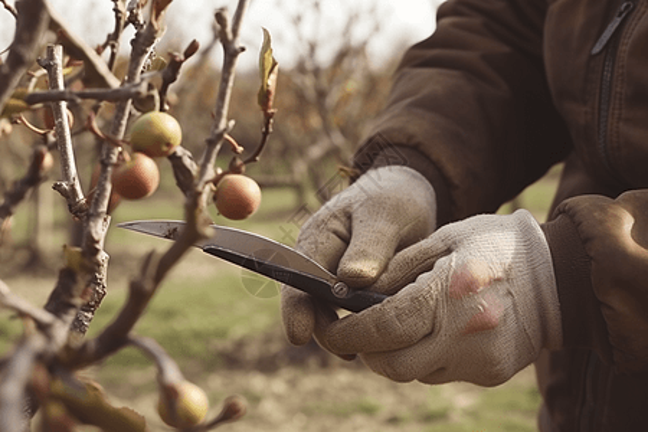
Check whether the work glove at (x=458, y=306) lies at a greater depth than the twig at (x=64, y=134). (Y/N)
Y

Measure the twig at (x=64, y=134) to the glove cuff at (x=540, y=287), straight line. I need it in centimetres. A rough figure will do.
about 35 cm

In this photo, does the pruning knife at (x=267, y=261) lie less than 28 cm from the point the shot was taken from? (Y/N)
N

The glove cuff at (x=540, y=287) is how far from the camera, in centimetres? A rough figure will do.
about 69 cm

